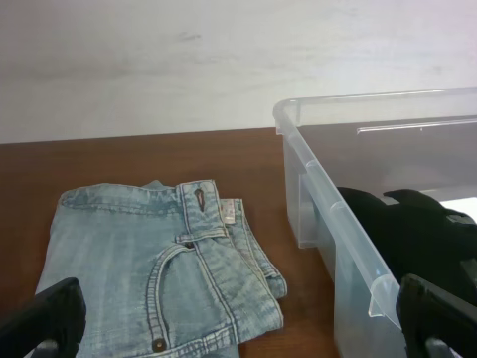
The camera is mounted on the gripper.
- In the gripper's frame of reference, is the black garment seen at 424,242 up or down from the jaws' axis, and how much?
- 3.3 in down
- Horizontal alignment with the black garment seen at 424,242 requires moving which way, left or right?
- Right
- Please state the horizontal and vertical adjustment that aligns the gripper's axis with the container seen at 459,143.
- 10.3 in to the right, 2.3 in down
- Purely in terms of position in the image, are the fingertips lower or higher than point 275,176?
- Lower
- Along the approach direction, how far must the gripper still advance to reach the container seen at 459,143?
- Approximately 11.7 in
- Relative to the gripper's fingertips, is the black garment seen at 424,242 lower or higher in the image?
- Higher
